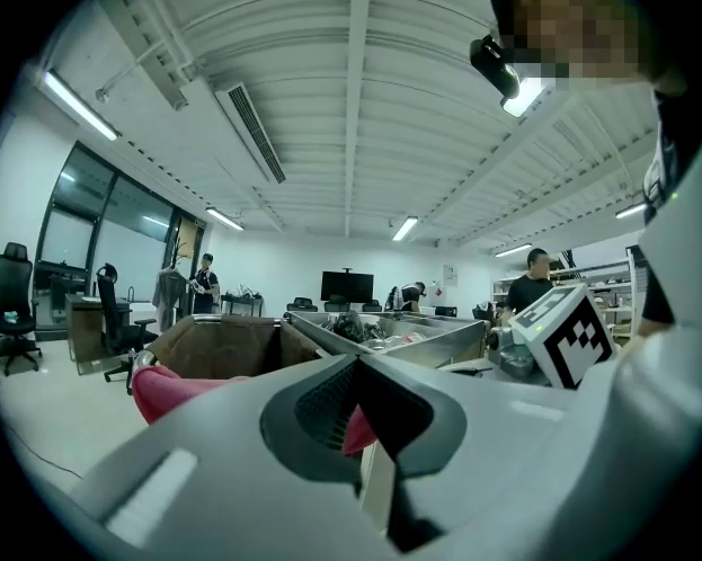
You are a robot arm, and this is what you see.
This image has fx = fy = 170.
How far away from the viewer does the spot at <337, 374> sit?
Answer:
85 mm
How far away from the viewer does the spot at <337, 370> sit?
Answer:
87 mm
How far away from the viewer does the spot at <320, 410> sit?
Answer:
73 mm
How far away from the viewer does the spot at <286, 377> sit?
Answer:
74 mm
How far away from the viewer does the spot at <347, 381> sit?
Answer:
96 mm
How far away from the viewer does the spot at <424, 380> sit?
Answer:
69 mm
